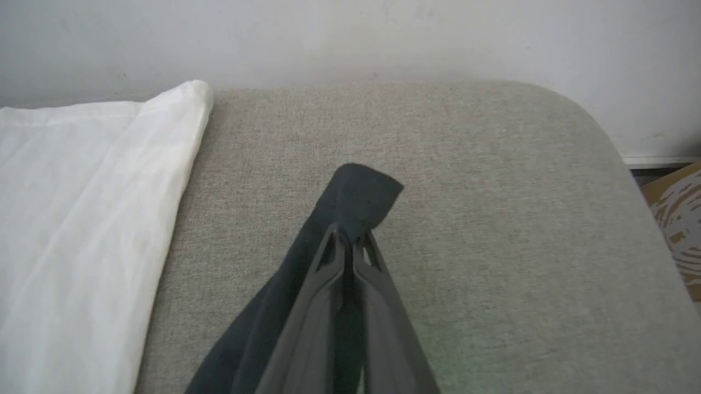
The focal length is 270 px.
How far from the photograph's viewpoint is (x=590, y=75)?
1.076 feet

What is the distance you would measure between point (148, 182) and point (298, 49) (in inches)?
7.70

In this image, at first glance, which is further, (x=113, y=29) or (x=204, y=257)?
(x=113, y=29)

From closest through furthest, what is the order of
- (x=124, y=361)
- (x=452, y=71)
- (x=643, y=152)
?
(x=124, y=361) → (x=452, y=71) → (x=643, y=152)

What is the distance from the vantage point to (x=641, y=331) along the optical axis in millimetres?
136

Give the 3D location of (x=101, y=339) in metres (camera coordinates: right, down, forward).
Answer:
(-0.112, 0.064, 0.116)

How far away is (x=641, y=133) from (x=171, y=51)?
726 mm

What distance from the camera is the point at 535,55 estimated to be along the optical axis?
29.7 centimetres

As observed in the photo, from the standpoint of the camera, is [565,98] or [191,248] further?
[565,98]

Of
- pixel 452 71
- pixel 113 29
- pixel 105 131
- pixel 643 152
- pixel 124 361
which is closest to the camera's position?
pixel 124 361

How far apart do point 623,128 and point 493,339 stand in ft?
1.764

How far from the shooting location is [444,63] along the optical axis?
300 mm

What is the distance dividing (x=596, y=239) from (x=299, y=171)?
7.28 inches

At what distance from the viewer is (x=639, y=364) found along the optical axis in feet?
0.421

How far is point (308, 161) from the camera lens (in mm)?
172

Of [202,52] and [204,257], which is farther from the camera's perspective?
[202,52]

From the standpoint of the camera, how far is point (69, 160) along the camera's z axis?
0.166 metres

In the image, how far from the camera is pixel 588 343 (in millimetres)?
131

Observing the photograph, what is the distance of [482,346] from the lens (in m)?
0.126

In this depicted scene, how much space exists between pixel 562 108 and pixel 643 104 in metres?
0.318

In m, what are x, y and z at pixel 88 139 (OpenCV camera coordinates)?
(-0.176, -0.039, 0.175)

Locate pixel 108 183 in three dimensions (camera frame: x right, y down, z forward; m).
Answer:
(-0.143, -0.008, 0.156)

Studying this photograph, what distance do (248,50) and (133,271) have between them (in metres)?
0.232
